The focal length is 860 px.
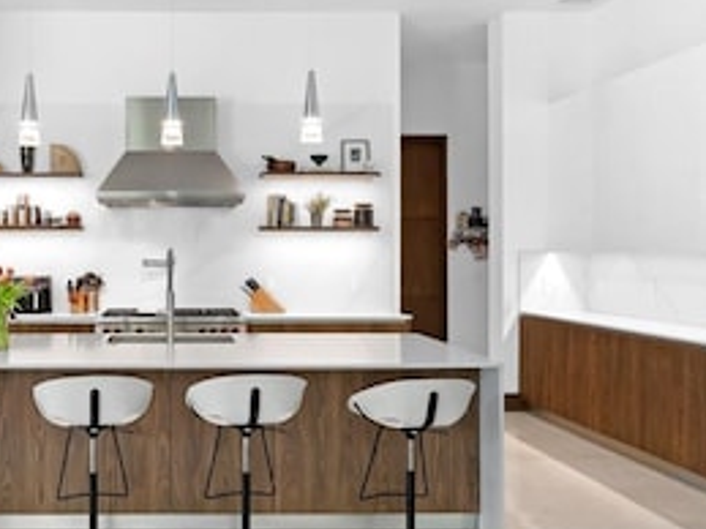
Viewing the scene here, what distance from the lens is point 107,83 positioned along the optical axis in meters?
6.45

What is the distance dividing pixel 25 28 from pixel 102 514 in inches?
162

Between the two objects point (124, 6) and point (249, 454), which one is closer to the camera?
point (249, 454)

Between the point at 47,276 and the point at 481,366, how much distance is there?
3804mm

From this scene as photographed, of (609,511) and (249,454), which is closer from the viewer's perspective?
(249,454)

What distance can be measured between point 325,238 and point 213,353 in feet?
9.75

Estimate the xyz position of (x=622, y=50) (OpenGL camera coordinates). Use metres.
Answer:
(1.89, 1.57, -6.76)

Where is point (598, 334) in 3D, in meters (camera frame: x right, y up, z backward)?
(1.55, -0.45, -6.19)

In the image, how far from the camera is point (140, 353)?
3914 millimetres

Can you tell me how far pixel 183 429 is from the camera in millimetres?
3979

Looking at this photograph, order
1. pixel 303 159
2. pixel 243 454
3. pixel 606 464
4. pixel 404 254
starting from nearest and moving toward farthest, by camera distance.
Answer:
1. pixel 243 454
2. pixel 606 464
3. pixel 303 159
4. pixel 404 254

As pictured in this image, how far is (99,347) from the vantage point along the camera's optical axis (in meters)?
4.08

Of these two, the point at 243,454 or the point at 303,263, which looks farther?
the point at 303,263

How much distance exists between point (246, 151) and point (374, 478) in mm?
3283

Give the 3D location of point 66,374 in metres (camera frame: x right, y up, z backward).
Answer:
(-1.33, -0.52, -3.84)

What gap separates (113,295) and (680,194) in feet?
12.9

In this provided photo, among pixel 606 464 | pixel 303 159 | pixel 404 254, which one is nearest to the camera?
pixel 606 464

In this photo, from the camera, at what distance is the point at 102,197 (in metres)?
5.79

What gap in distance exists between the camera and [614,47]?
270 inches

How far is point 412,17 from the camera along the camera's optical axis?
7057 mm

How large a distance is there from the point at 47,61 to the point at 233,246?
2055mm

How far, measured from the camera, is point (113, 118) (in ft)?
21.1

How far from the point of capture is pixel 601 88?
6.55 meters
